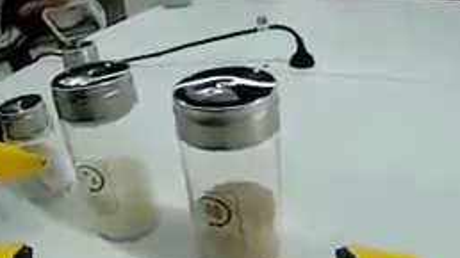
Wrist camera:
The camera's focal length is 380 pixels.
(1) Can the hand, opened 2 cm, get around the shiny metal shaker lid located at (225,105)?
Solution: no
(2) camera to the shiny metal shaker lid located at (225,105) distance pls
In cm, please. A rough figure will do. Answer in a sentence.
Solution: In camera coordinates, the shiny metal shaker lid located at (225,105) has a depth of 17 cm.
